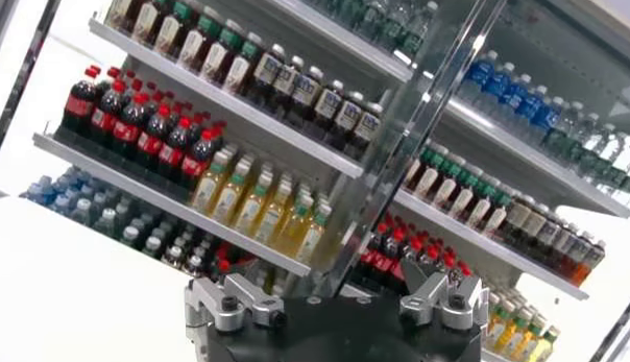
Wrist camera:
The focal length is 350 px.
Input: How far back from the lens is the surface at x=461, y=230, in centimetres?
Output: Close to 115.1 centimetres.
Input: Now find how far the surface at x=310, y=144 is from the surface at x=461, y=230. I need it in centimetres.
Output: I get 58.3 centimetres.
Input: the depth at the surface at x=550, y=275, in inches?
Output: Maybe 47.9 inches.
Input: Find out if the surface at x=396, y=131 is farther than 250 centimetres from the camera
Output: No
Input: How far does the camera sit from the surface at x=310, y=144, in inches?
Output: 41.1 inches from the camera.
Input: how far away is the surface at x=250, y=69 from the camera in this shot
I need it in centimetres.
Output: Estimated at 103.9 centimetres.
